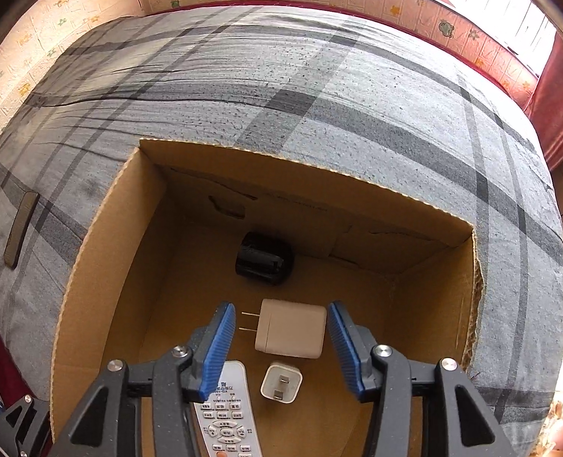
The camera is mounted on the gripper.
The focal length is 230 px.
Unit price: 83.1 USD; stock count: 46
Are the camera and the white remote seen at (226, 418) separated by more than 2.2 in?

yes

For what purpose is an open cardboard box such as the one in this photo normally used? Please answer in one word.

Storage

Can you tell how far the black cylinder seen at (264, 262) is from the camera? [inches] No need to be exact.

Roughly 7 in from the viewpoint.

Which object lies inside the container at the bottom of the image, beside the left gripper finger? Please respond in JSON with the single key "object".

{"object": "remote control"}

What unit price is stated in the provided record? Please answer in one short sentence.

The stated unit price is 83.1 USD.

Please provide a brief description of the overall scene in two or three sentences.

An open brown cardboard box rests on a grey checked fabric, with a two-fingered gripper positioned over it. Inside the box are a black cylindrical object, a white block with two metal prongs, a small white item and a white remote control. A pinkish patterned surface is partly visible in the background.

